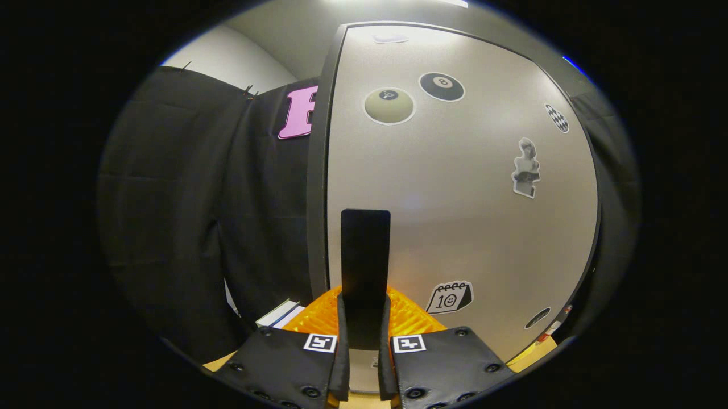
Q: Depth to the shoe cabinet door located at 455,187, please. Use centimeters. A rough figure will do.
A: 13 cm.
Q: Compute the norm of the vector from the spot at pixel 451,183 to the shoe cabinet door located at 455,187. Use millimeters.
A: 5 mm.
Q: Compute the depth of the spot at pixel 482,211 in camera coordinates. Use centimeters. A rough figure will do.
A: 13 cm.
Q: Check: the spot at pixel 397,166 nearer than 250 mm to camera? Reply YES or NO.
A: YES.
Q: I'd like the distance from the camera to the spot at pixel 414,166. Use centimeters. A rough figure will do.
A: 14 cm.
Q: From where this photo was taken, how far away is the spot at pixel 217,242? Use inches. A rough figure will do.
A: 20 in.
